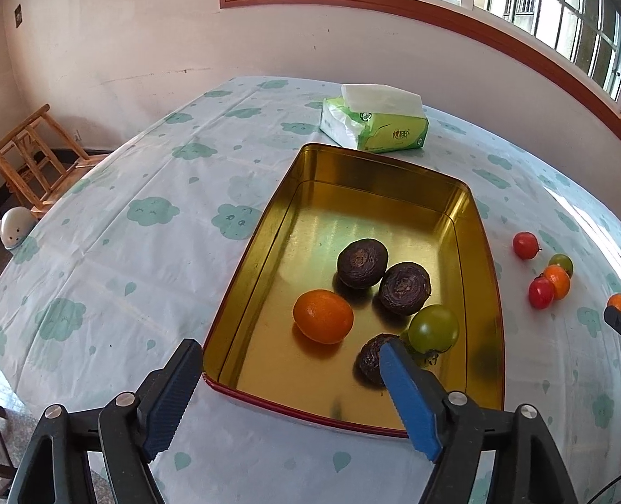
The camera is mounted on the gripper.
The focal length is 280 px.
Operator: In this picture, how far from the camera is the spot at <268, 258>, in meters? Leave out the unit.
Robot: 0.227
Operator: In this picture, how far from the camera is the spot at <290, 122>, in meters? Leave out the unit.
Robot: 0.406
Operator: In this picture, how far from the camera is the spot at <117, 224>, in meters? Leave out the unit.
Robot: 0.243
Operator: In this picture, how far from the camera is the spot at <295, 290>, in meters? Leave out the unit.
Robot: 0.210
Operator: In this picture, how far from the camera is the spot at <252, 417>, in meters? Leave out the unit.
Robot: 0.147
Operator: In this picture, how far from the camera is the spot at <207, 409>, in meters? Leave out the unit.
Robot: 0.146
